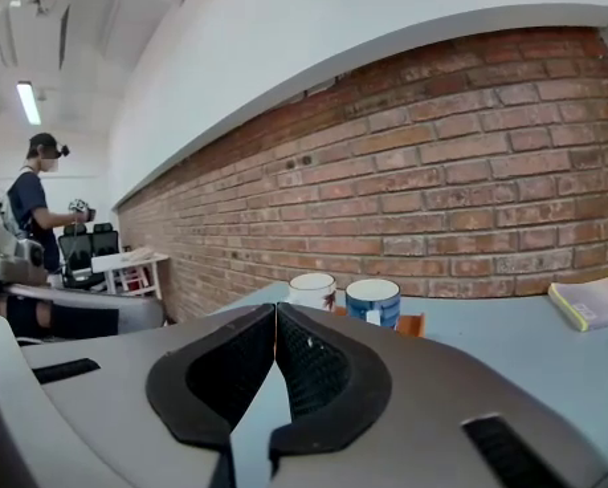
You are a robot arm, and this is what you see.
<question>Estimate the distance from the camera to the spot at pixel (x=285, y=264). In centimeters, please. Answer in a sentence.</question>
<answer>From the viewpoint of this photo, the spot at pixel (x=285, y=264) is 77.4 cm away.</answer>
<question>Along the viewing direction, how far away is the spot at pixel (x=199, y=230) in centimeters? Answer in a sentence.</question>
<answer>The spot at pixel (x=199, y=230) is at a depth of 109.4 cm.</answer>
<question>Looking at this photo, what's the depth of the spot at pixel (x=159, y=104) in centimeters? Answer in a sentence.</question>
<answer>The scene depth at the spot at pixel (x=159, y=104) is 94.6 cm.</answer>
